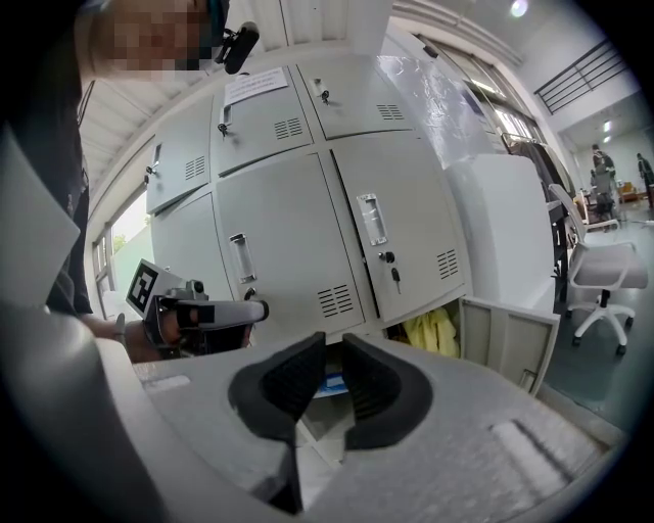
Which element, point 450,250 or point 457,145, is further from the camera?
point 457,145

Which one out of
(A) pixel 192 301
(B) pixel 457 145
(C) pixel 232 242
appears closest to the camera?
(A) pixel 192 301

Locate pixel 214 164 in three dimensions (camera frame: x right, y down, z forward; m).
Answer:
(-0.319, -0.257, 0.328)

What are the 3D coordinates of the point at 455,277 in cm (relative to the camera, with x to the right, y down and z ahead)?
(32.1, 4.9, 33.2)

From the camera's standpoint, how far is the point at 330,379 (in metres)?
0.445

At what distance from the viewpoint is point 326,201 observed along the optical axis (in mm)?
331

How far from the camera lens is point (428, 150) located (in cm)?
32.9

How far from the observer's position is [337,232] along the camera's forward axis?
33.3 centimetres

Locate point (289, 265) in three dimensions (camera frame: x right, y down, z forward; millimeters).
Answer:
(-86, 15, 324)

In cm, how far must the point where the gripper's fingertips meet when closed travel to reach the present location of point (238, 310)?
10.3

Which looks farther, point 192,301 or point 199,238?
point 199,238

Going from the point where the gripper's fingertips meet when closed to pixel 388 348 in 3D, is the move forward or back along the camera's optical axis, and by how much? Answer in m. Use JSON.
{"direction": "back", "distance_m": 0.029}

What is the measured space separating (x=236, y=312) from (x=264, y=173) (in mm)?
315

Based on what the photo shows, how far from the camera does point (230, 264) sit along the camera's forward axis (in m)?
0.335

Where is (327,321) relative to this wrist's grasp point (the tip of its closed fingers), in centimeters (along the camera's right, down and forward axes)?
(0.1, 8.8, 22.4)

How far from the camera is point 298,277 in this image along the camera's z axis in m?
0.326

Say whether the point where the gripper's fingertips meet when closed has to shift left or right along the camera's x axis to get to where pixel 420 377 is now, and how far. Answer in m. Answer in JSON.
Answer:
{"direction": "right", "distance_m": 0.045}

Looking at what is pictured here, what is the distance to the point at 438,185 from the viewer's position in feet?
1.077

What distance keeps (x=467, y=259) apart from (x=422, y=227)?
178 mm

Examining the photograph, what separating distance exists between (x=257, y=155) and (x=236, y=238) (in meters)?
0.215

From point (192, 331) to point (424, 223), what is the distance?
1.495 feet

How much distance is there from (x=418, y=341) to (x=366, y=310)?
0.926ft

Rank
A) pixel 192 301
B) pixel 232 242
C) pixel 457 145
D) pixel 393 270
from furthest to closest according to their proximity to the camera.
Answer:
1. pixel 457 145
2. pixel 232 242
3. pixel 393 270
4. pixel 192 301

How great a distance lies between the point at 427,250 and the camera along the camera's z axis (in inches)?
12.65

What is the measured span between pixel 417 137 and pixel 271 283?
53.6 centimetres

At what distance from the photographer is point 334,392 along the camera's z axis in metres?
0.399

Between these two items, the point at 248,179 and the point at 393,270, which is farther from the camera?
the point at 248,179
